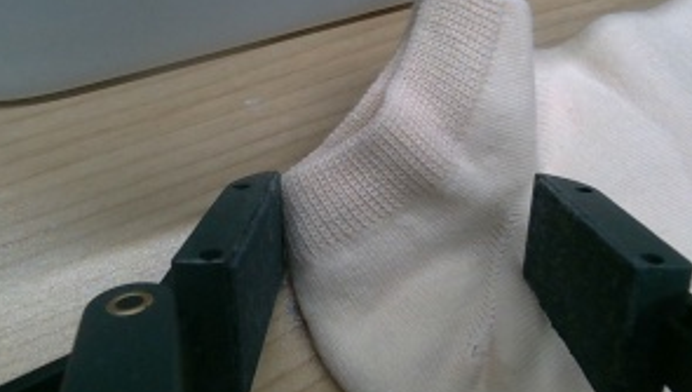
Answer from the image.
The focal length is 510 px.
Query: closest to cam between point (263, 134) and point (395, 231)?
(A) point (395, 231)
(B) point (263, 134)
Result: A
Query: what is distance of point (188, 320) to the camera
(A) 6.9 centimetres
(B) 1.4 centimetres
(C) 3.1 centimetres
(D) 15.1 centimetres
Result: A
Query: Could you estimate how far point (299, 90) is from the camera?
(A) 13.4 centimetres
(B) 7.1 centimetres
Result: A
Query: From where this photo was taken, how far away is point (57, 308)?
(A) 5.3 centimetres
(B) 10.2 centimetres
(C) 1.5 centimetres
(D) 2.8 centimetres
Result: B
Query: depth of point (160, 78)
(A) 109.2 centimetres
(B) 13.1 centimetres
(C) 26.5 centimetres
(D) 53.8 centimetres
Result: B
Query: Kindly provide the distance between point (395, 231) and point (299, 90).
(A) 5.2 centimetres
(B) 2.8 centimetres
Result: A
